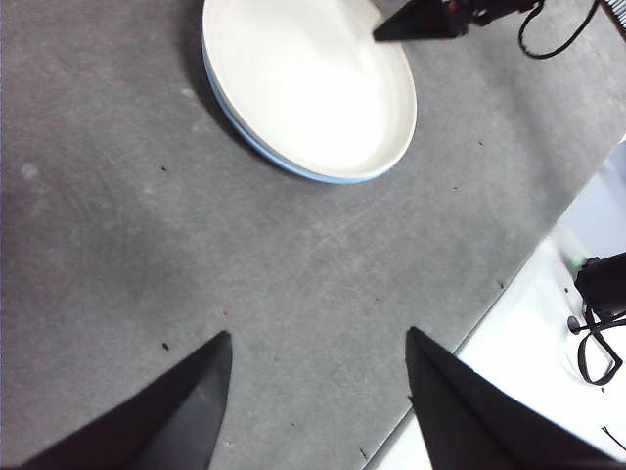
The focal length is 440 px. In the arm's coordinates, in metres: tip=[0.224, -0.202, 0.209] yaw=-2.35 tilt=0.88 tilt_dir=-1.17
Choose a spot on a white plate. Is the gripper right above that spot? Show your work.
White plate: pixel (318, 95)
Going straight down, the gripper lands at: (195, 400)
Offset right in the image ≈ 0.077 m
Offset up in the image ≈ 0.261 m
Image right, in the arm's axes = (cos(yaw), sin(yaw)) = (cos(-2.35), sin(-2.35)) = (-0.703, -0.711)
Image up, in the arm's axes = (-sin(yaw), cos(yaw)) = (0.711, -0.703)
Move = offset right × image right + offset up × image up = 0.077 × (-0.703, -0.711) + 0.261 × (0.711, -0.703) = (0.131, -0.238) m
Goal = tip + move = (0.224, -0.202) + (0.131, -0.238) = (0.355, -0.440) m
Length of the move = √(0.131² + (-0.238)²) = 0.272 m
Lined up (within 0.02 m)? 0.272 ≥ 0.02, so no
